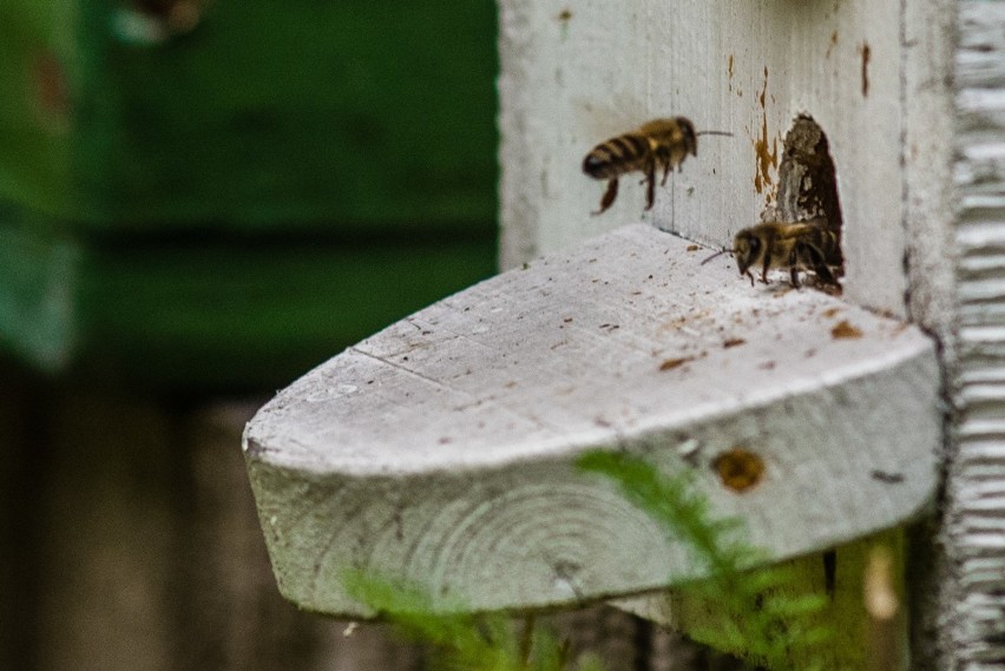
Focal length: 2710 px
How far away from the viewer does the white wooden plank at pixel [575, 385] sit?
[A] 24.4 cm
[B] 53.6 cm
[A]
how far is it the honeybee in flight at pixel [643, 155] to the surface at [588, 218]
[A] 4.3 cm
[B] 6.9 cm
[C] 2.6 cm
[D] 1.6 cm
[A]
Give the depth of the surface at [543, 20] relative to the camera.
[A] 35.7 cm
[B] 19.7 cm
[A]
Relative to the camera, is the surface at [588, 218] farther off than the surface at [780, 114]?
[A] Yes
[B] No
[A]
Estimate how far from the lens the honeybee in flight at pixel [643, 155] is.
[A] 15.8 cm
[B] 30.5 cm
[B]
